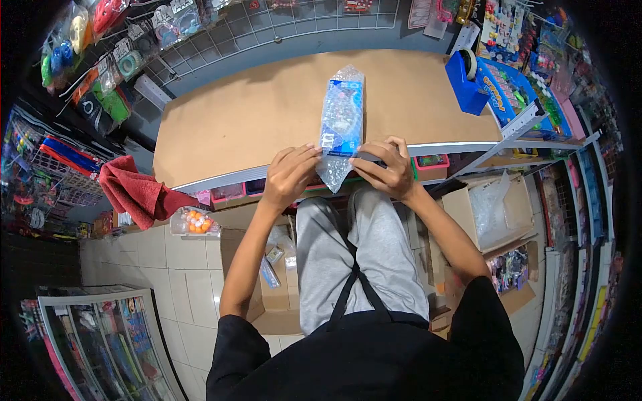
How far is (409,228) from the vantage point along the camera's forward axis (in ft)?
3.335

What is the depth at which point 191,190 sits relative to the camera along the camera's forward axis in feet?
1.355

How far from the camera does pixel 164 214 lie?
38.8cm

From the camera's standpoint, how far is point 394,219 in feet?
1.690

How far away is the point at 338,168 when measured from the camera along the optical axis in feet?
1.191

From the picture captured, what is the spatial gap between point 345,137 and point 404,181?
128mm

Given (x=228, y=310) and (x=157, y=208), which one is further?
(x=157, y=208)

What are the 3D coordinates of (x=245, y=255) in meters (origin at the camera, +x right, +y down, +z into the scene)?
(-0.130, 0.097, 0.363)

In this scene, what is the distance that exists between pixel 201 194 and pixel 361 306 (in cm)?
99.9

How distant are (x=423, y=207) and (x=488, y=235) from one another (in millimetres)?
491

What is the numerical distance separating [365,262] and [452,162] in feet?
1.542

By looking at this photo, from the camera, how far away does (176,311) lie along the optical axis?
105.4 cm

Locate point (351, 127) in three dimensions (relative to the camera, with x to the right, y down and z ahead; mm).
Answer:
(66, -137, 345)

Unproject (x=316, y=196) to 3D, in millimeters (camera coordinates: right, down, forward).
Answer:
(6, -24, 668)

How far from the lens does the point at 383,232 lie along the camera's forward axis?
502 mm

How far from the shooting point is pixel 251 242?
1.227 ft

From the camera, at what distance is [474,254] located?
28.3 cm

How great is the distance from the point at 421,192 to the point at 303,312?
396 millimetres

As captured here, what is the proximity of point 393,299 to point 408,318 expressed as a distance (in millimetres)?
64
